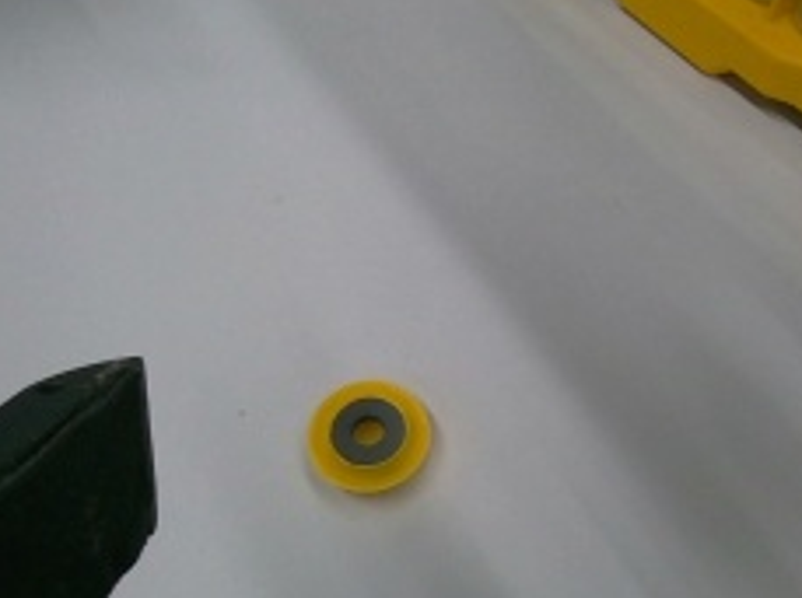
width of the small yellow washer at 372,421 ... 3 cm
depth of the small yellow washer at 372,421 ... 19 cm
